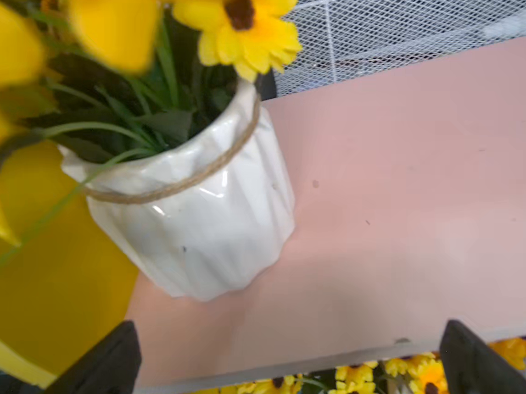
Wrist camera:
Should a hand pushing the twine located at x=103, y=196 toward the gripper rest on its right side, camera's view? No.
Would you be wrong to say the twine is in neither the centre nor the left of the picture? Yes.
